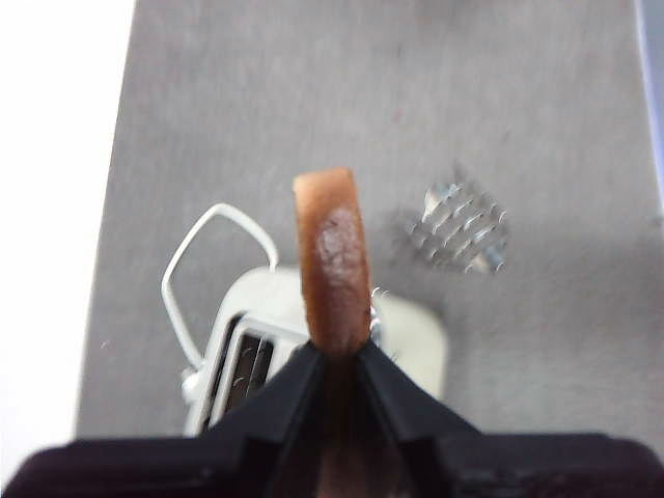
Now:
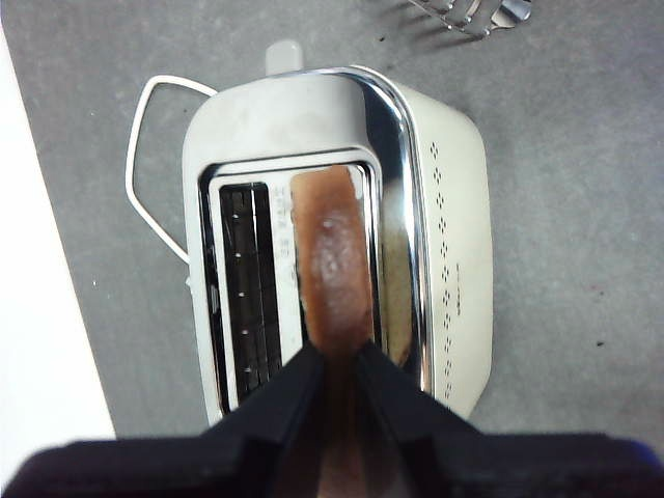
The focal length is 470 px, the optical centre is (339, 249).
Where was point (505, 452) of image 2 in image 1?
on the gripper
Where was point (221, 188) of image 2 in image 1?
[244, 331]
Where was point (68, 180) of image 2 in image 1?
[119, 254]
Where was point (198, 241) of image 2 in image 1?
[212, 358]
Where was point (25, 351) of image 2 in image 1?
[23, 387]
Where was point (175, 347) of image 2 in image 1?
[150, 425]
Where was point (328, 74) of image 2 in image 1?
hidden
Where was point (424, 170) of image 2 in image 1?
hidden
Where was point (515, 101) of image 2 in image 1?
[476, 322]
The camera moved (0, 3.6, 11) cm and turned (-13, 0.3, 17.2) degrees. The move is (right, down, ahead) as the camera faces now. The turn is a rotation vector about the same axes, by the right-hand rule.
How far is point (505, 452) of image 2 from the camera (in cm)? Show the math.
Match in image 1: it moves with the camera, so can't triangulate
Depth by eye ≈ 5.5 cm
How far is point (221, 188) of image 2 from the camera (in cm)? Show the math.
Match in image 1: (244, 331)
Lens distortion: small
Corrected for the turn = (244, 331) rotated by (13, -0.3, -17.2) degrees = (256, 249)
Parallax in y = 249 - 188 = 61 px
Pixels from centre = 249 - 249 = 0 px
Depth = (focal length × move down - pixels from centre × move ahead) / parallax = (470 × 3.6 - 0 × 11) / 61 = (1692 - 0) / 61 = 1692 / 61 = 27.7 cm
